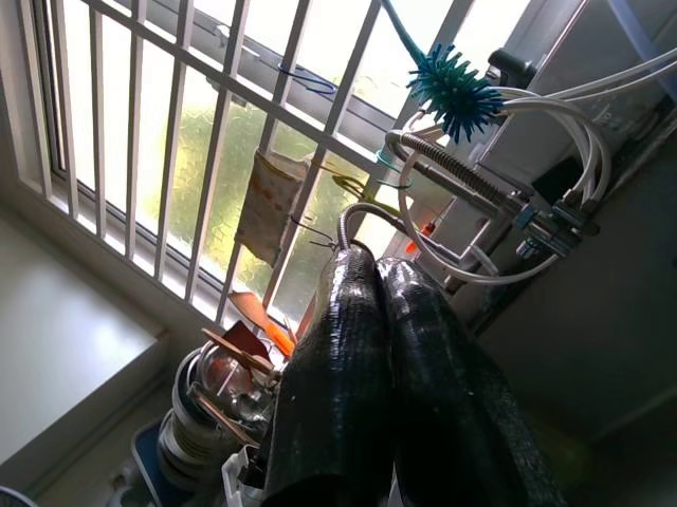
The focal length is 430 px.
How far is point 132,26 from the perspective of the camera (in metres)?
0.787

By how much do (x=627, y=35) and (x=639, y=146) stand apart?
0.112 metres

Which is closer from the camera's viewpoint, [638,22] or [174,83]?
[638,22]

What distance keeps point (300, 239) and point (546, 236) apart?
0.527 meters

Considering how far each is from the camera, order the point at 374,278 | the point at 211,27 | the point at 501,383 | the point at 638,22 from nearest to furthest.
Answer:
the point at 501,383
the point at 374,278
the point at 638,22
the point at 211,27

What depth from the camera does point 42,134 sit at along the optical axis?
3.821 ft

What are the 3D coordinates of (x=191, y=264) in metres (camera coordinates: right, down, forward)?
(-0.372, 0.047, 1.056)

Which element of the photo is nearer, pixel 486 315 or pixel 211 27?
pixel 486 315

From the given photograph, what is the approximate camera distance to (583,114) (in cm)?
42.8

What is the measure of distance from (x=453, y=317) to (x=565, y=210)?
32.3 cm

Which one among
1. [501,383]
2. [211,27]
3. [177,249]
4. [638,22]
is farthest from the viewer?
[177,249]

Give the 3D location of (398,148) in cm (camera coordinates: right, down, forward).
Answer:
(8.1, -13.3, 56.6)

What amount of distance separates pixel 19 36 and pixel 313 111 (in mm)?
892

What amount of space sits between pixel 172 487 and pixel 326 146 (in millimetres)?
794

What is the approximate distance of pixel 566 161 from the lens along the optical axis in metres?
0.499

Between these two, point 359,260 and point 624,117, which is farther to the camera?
point 624,117

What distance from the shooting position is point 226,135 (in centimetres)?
82.5

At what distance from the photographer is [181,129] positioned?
0.897 meters

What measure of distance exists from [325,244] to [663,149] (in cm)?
52.3

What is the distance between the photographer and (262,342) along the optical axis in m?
0.850

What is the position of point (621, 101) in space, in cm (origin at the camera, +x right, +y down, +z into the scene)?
(29.0, -14.8, 42.4)

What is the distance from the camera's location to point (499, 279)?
1.786ft

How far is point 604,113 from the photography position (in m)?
0.437
